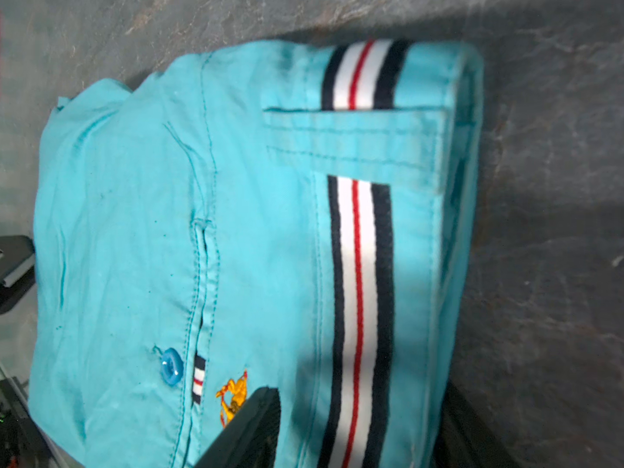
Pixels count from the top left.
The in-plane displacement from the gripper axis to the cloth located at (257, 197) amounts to 35 mm left and 56 mm up.
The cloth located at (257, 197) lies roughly 75 mm from the fingertips.
